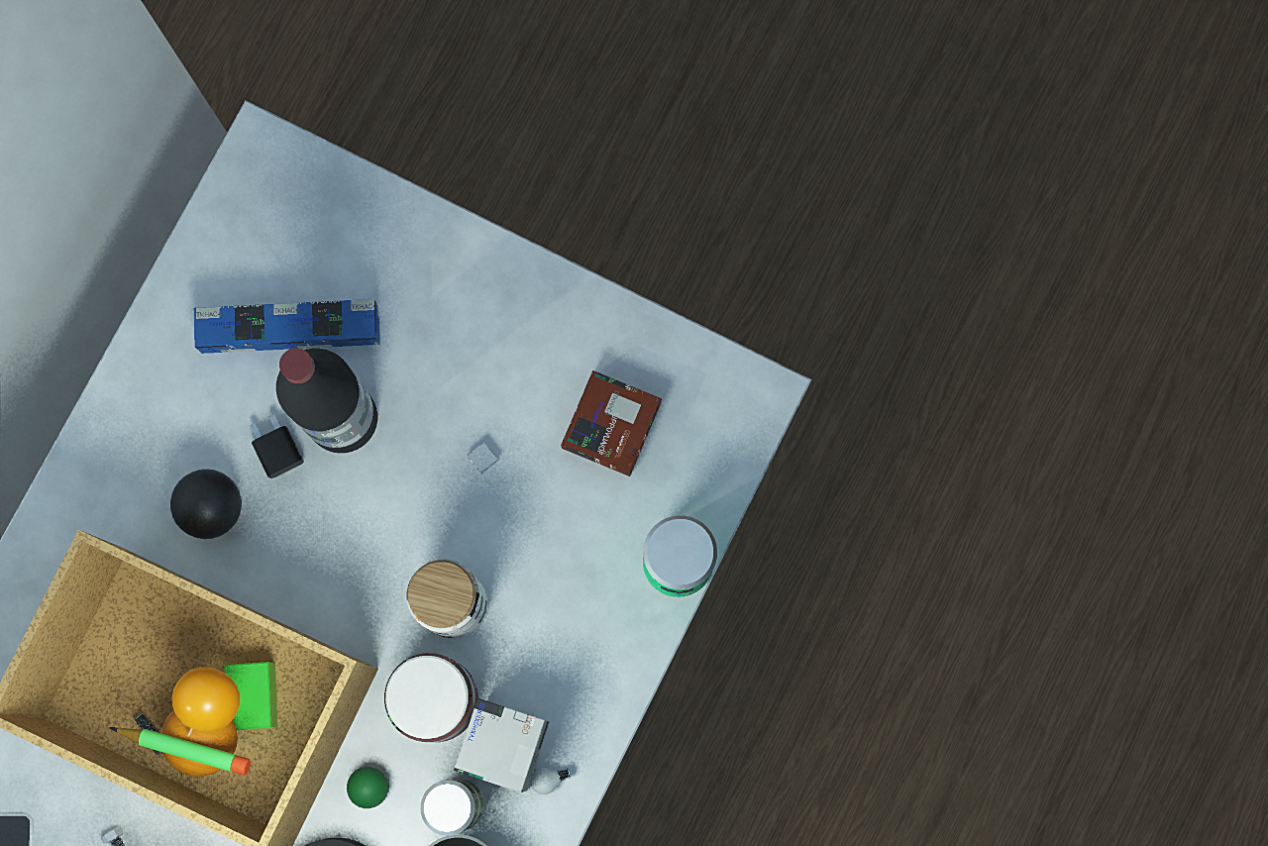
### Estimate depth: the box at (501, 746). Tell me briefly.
It's about 1.98 meters away.

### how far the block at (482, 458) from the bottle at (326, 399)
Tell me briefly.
About 0.24 meters, straight-line.

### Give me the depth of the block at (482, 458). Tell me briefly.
Somewhere near 2.14 meters.

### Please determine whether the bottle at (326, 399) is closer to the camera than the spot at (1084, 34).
Yes

